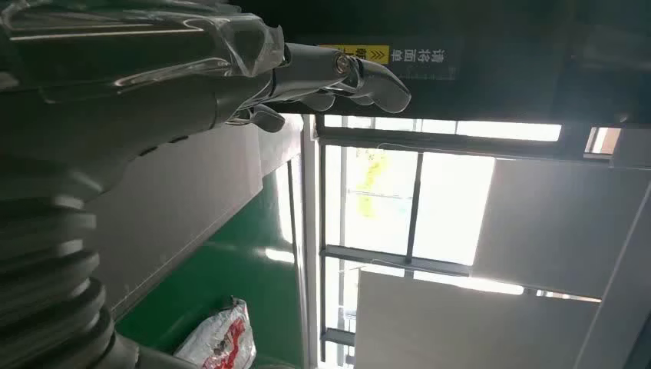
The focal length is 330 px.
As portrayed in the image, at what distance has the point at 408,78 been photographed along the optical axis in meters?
0.371
